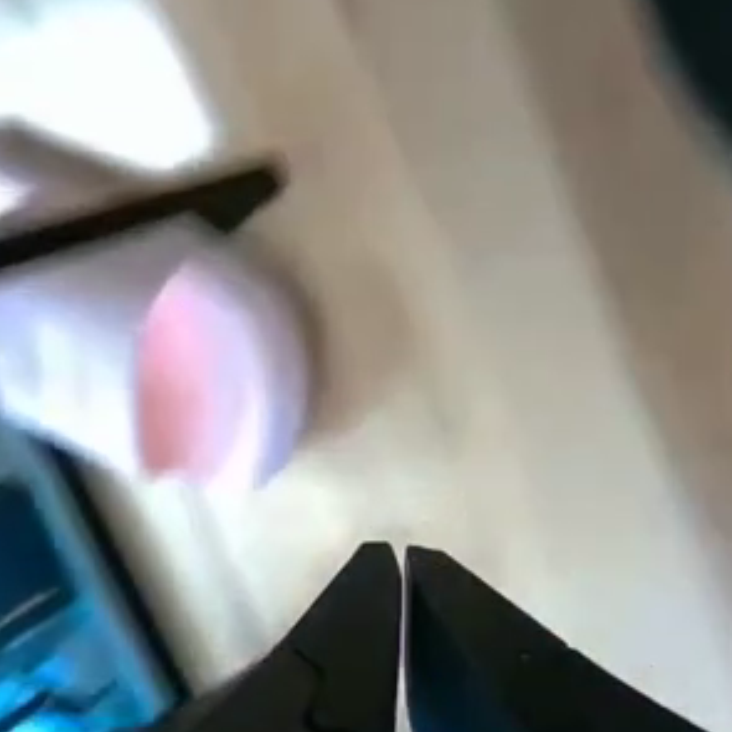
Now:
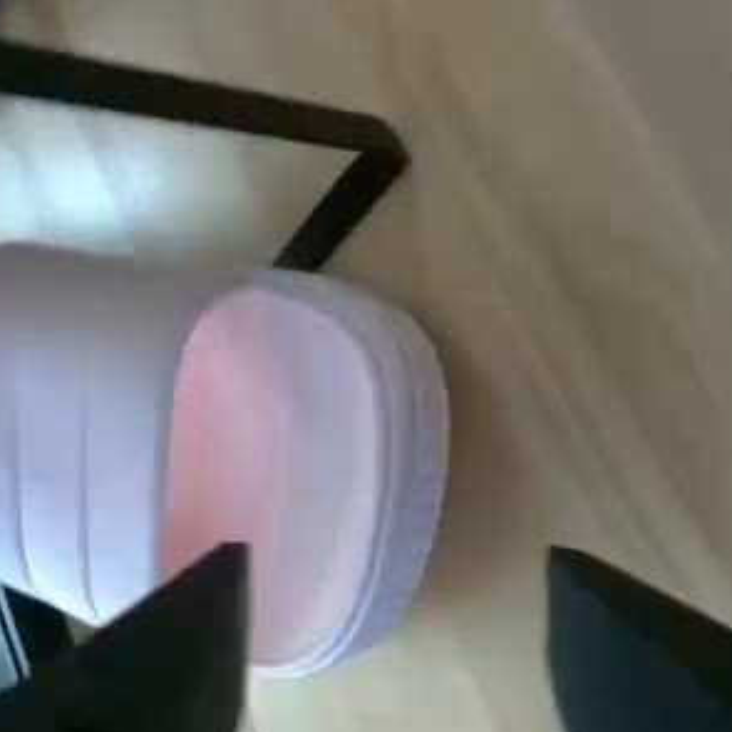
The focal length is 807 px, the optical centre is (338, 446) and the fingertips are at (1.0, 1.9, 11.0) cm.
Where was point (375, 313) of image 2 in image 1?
[261, 298]
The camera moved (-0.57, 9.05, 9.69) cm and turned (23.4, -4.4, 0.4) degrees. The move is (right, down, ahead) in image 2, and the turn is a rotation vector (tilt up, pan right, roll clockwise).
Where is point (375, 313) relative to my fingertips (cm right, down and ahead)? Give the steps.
Same point in image 1: (261, 298)
Lens distortion: small
Without the rotation = (261, 298) rotated by (-23.4, 4.4, -0.4) degrees = (324, 633)
Disparity in y = 633 - 313 = 320 px
Pixels from centre = 633 - 446 = 187 px
Depth = (focal length * move down - pixels from centre * move ahead) / disparity = (807 * 9.05 - 187 * 9.69) / 320 = (7303.35 - 1812.03) / 320 = 5491.32 / 320 = 17.2 cm
Right of the camera = (x - centre x) * depth / focal length = (375 - 338) * 17.2 / 807 = 0.8 cm
Down from the camera = (y - centre y) * depth / focal length = (313 - 446) * 17.2 / 807 = -2.8 cm
Offset = (right, down, depth) - fingertips = (0.8, -2.8, 17.2) - (1.0, 1.9, 11.0) = (-0.2, -4.7, 6.2) cm
Between the fingers? no
